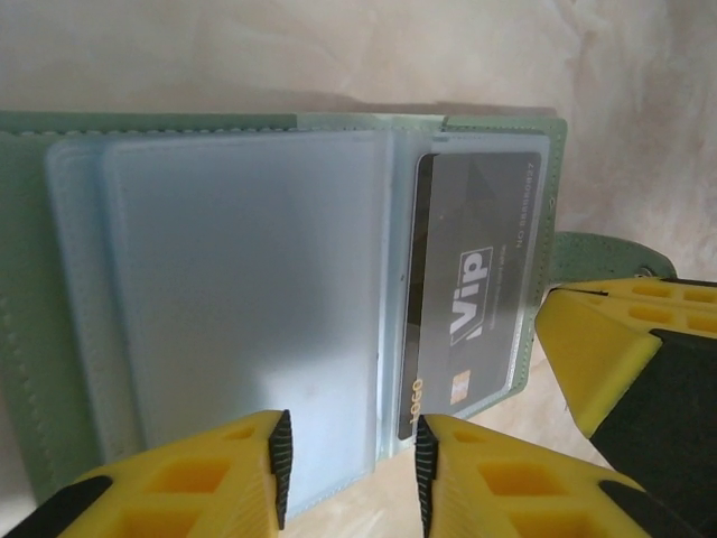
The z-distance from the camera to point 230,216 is 86 millimetres.
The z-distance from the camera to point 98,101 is 73 millimetres.
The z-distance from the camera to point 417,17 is 105 millimetres.
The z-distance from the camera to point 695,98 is 212 millimetres.
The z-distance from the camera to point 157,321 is 85 millimetres.
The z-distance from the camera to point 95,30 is 70 millimetres.
